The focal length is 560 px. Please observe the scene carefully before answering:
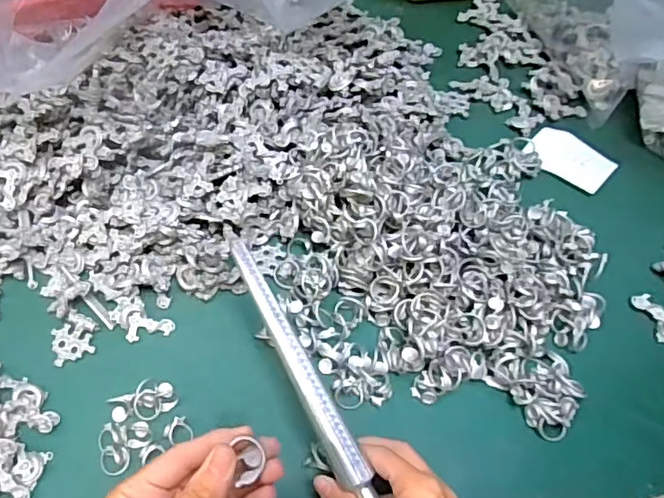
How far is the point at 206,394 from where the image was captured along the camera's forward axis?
1.420 ft

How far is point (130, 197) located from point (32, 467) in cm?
22.8

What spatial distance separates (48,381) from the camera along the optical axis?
0.423 meters

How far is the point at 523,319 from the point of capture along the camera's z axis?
1.545 ft

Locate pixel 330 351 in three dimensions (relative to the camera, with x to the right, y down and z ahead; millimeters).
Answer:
(-5, 81, 453)

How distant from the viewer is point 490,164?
566 mm

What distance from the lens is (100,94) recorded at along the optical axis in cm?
48.0

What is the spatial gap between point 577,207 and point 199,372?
37.3 cm

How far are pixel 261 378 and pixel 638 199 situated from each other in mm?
383

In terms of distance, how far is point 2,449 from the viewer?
0.366 m

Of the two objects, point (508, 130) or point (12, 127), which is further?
point (508, 130)

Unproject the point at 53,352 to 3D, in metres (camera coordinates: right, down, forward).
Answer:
(-0.229, 0.086, 0.432)

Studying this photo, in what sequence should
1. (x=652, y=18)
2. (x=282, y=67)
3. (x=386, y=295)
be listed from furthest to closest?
(x=652, y=18) → (x=282, y=67) → (x=386, y=295)

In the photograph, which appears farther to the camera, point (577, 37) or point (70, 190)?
point (577, 37)

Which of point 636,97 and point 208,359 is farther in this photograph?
point 636,97

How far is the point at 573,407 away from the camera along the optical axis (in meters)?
0.432

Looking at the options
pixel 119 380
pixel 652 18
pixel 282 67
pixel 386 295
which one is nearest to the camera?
pixel 119 380

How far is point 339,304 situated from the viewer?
468mm

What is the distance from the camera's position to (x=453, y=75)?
64.1cm

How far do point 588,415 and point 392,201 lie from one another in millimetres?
213

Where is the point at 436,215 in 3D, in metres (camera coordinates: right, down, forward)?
(0.081, -0.027, 0.484)

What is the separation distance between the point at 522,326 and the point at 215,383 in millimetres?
243

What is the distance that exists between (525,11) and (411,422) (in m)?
0.499
